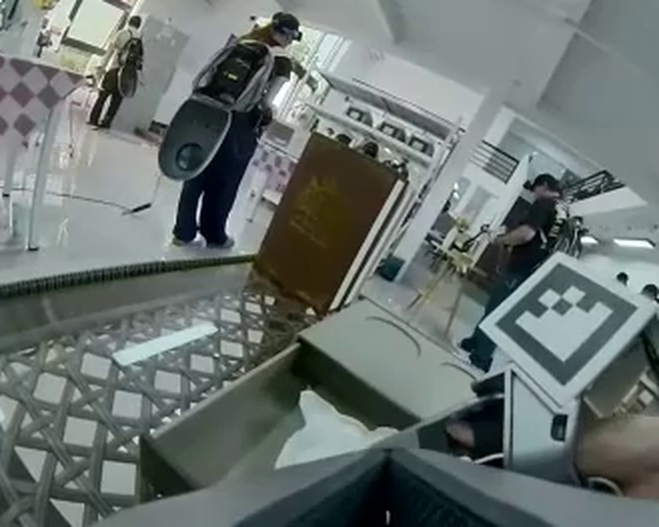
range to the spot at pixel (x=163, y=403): 0.21 m
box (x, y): (x=217, y=431)
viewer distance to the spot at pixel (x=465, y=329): 2.99 m
